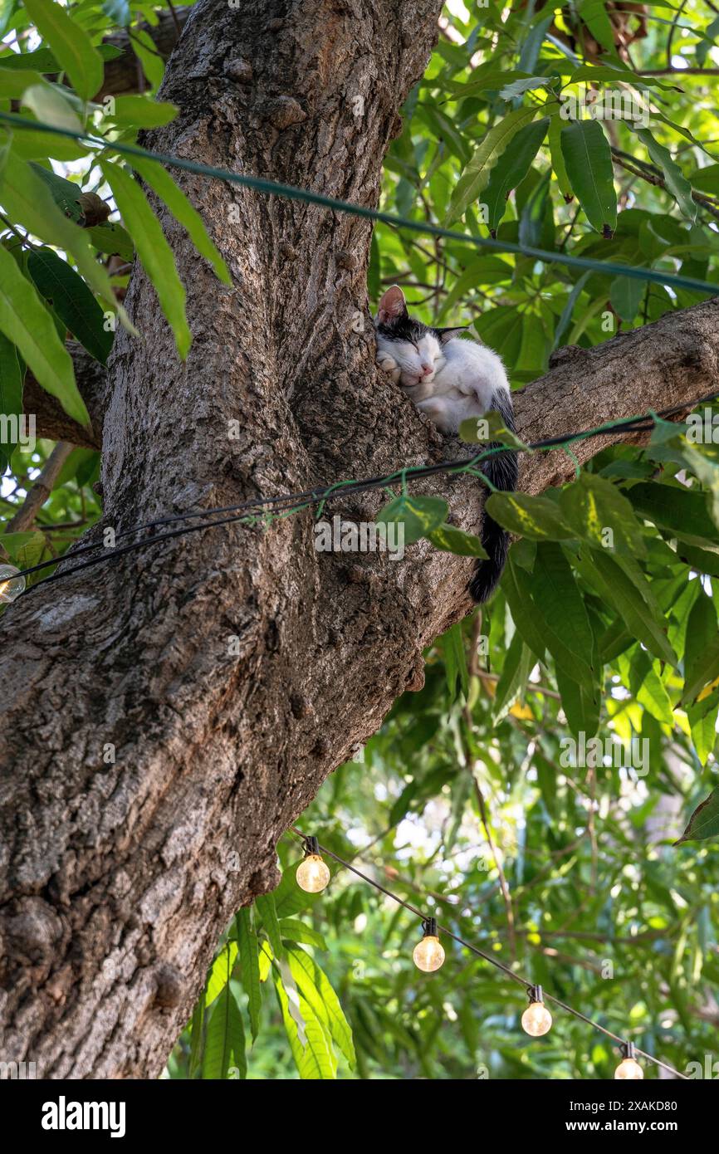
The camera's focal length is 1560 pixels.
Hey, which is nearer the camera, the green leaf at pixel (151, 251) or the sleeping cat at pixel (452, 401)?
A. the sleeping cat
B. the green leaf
B.
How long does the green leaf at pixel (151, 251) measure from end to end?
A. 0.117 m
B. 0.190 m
B.
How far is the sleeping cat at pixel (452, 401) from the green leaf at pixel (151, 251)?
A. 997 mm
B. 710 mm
B.
